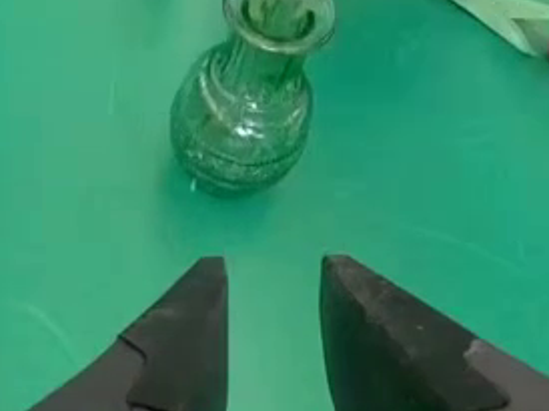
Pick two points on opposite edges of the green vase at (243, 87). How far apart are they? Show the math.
True span ≈ 6.4 cm
Opposite edges: (189, 73), (311, 105)
Apparent span = √((311 - 189)² + (105 - 73)²) = 126 px
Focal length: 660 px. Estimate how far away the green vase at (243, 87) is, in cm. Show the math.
Distance = focal length · true span / apparent span = 660 · 6.4 / 126 = 33.5 cm
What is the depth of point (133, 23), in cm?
43.5
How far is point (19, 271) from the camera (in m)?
0.343
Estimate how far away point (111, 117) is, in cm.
39.6
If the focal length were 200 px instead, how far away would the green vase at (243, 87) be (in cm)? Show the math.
Distance = focal length · true span / apparent span = 200 · 6.4 / 126 = 10.2 cm
